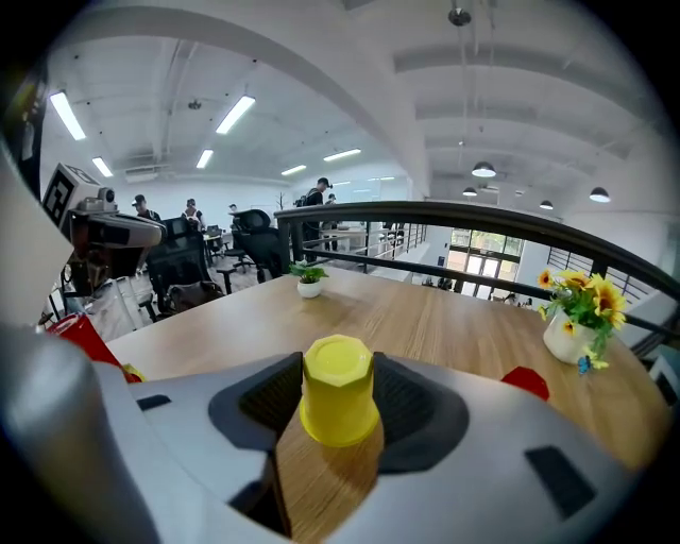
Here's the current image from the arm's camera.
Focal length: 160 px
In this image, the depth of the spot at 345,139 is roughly 389.4 cm.
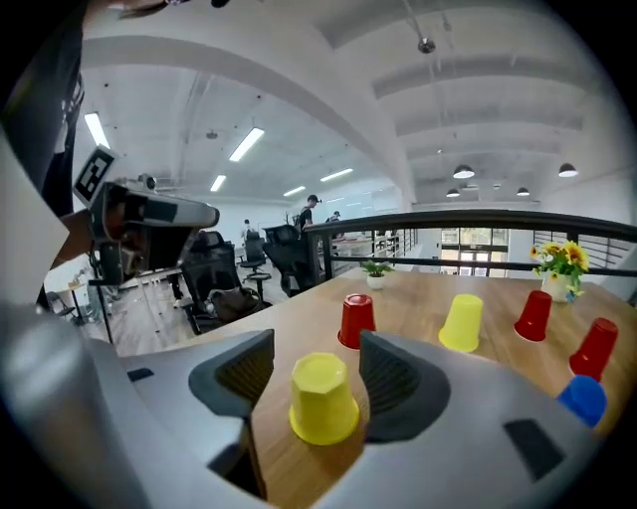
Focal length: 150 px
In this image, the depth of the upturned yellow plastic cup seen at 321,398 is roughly 9.1 cm.
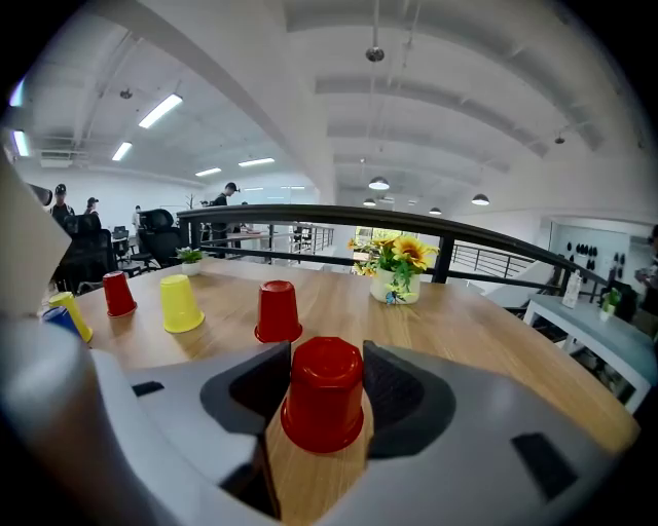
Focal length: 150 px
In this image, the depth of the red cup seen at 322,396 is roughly 7.5 cm.
